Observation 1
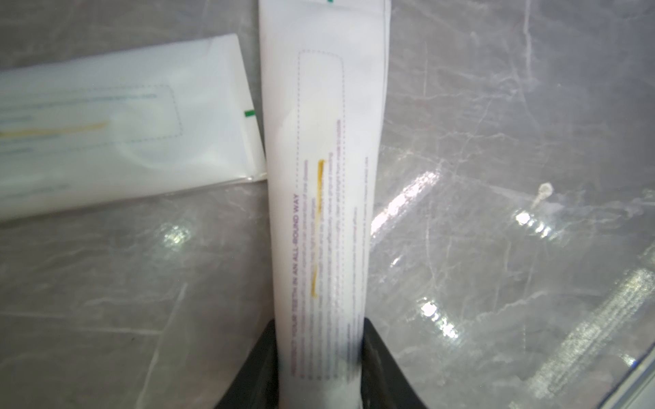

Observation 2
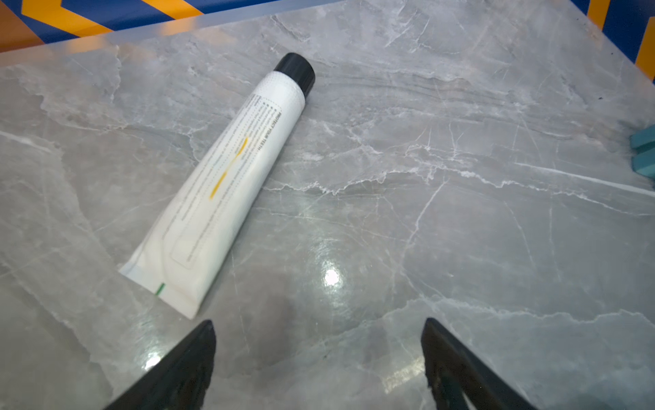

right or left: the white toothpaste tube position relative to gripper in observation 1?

left

